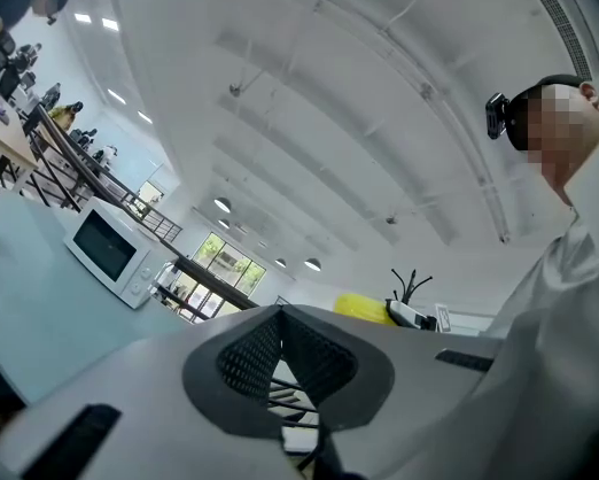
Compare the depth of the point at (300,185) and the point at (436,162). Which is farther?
the point at (300,185)
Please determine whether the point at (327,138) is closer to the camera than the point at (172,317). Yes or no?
no
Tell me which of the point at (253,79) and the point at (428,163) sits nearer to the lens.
the point at (253,79)
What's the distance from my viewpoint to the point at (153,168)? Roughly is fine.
~4.0 meters
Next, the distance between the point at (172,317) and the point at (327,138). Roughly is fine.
~3.2 meters
